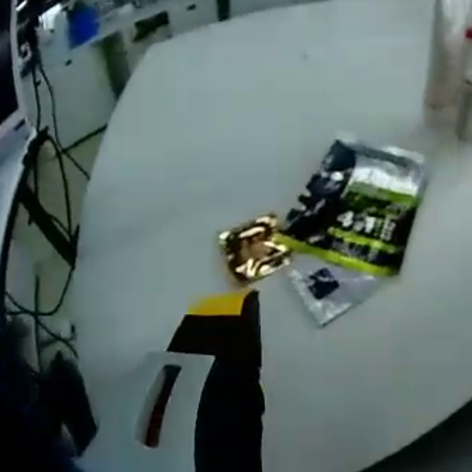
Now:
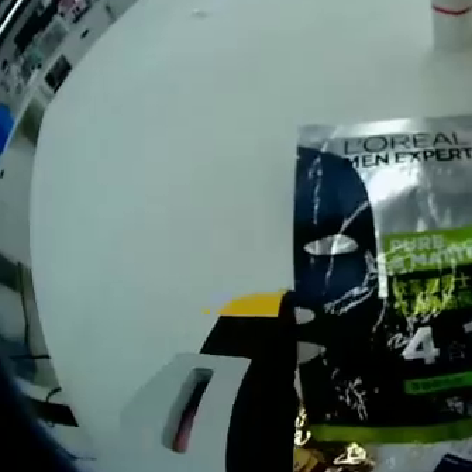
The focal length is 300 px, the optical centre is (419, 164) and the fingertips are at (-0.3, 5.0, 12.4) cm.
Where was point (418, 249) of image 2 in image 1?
[364, 189]
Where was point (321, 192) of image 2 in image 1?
[337, 158]
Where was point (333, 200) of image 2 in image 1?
[340, 162]
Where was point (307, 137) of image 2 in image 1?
[341, 138]
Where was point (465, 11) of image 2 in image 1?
[438, 107]
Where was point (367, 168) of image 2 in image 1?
[359, 156]
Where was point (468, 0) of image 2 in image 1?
[440, 101]
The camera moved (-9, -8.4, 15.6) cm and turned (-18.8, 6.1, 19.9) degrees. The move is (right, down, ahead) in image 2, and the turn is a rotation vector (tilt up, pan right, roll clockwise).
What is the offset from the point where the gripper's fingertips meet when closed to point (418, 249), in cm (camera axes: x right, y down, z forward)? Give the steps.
In image 1: (364, 189)
Lens distortion: small
Corrected for the turn = (364, 189) rotated by (18.8, -6.1, -19.9) degrees = (324, 114)
Disparity in y = 114 - 249 = -135 px
Pixels from centre = 114 - 164 = -50 px
Depth = (focal length * move down - pixels from centre * move ahead) / disparity = (300 * (-8.4) - (-50) * 15.6) / (-135) = (-2520 - (-780)) / (-135) = -1740 / (-135) = 12.9 cm
Right of the camera ≈ 0.0 cm
Down from the camera ≈ 3.8 cm
From the fingertips = (right, down, depth) - fingertips = (0.0, 3.8, 12.9) - (-0.3, 5.0, 12.4) = (0.3, -1.2, 0.5) cm
If I closed now, would that point be between the fingertips? maybe
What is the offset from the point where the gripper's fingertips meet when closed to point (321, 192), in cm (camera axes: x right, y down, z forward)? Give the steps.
In image 1: (337, 158)
Lens distortion: small
Corrected for the turn = (337, 158) rotated by (18.8, -6.1, -19.9) degrees = (282, 93)
Disparity in y = 93 - 192 = -99 px
Pixels from centre = 93 - 164 = -71 px
Depth = (focal length * move down - pixels from centre * move ahead) / disparity = (300 * (-8.4) - (-71) * 15.6) / (-99) = (-2520 - (-1107.6)) / (-99) = -1412.4 / (-99) = 14.3 cm
Right of the camera ≈ -4.8 cm
Down from the camera ≈ 1.4 cm
From the fingertips = (right, down, depth) - fingertips = (-4.8, 1.4, 14.3) - (-0.3, 5.0, 12.4) = (-4.5, -3.6, 1.9) cm
If I closed now, would that point be between the fingertips? no
